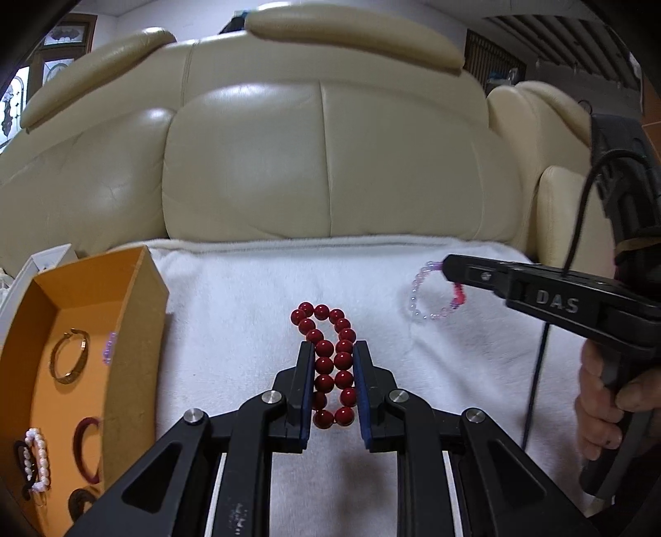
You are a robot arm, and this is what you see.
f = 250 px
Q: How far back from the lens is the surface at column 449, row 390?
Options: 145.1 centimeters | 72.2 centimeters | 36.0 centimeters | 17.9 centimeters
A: 17.9 centimeters
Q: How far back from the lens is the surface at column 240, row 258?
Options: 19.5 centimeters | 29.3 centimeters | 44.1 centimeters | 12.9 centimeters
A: 29.3 centimeters
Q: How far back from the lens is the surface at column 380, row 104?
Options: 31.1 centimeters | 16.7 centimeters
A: 31.1 centimeters
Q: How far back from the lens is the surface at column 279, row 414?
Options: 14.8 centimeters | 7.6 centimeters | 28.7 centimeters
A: 7.6 centimeters
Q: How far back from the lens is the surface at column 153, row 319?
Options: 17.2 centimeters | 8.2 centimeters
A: 17.2 centimeters
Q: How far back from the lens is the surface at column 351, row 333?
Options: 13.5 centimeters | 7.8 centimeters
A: 13.5 centimeters
